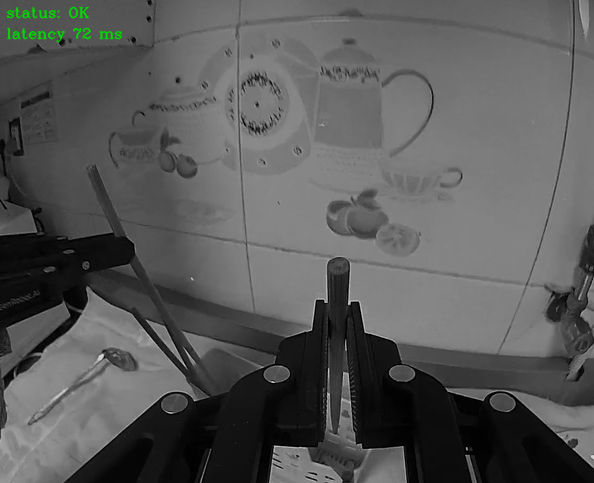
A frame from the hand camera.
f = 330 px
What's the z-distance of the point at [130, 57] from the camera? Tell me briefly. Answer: 33.7 centimeters or so.
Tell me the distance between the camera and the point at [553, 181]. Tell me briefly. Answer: It's 23.8 centimeters away.
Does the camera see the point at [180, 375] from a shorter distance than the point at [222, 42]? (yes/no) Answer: No.
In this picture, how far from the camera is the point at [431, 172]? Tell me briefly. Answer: Maybe 28.3 centimeters.
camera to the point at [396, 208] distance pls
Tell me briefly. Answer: It's 31.1 centimeters away.
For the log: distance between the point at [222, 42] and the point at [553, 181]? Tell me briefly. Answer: It's about 36.3 centimeters.
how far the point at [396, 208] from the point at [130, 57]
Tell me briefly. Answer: Estimated: 37.8 centimeters.
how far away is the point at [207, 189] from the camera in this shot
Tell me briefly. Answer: Looks like 38.1 centimeters.
